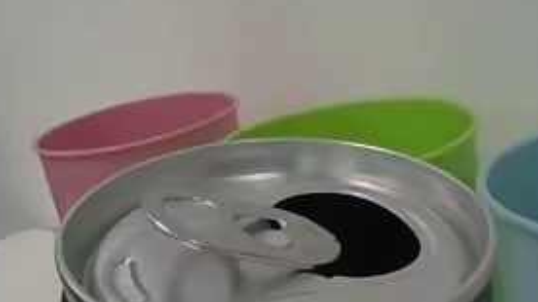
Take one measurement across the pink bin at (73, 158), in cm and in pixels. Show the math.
Physical span ≈ 16.3 cm
Edge pixels: (47, 176), (225, 92)
Span in pixels = √((225 - 47)² + (176 - 92)²) = 197 px
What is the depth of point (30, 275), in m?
0.957
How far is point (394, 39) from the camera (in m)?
0.566
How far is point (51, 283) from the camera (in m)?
0.915
